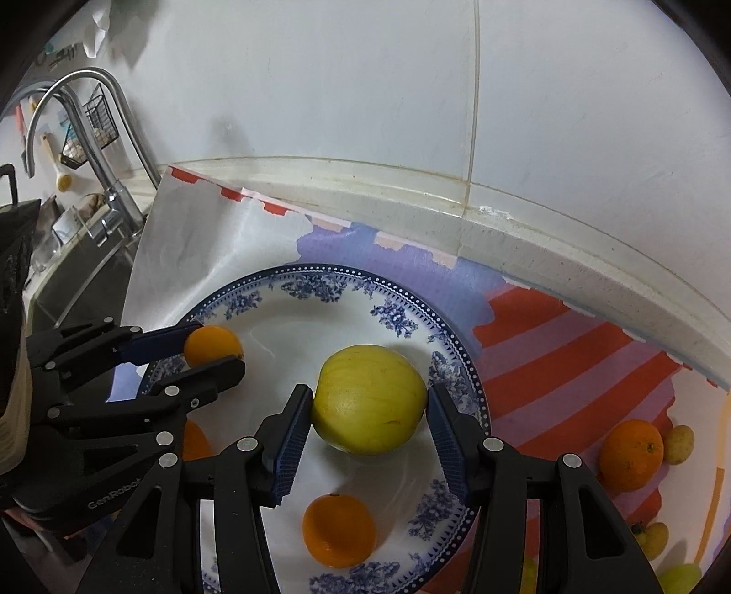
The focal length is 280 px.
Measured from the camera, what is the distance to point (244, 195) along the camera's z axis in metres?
0.23

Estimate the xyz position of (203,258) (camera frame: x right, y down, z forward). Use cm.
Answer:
(-15.4, -5.2, 22.5)

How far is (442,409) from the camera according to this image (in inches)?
3.63

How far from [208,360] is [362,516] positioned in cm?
11.6

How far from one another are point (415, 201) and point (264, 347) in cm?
13.8

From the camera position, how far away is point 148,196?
15.40 inches

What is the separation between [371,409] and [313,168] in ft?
0.65

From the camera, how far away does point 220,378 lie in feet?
0.43

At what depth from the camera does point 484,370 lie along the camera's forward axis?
0.15 m

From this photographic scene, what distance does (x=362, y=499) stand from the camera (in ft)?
0.37

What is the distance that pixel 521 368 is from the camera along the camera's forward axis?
14.7 centimetres

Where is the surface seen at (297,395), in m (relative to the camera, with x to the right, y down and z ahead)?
(-0.028, 0.031, 0.103)

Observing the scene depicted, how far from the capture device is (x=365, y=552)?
0.280 feet

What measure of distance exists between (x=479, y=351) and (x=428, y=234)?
8.8cm

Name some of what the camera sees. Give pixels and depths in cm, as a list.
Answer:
- yellow fruit [370, 397]: 9.9 cm

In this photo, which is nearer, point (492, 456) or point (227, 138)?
point (492, 456)

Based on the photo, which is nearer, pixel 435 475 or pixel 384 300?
pixel 435 475

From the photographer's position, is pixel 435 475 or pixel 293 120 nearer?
pixel 435 475
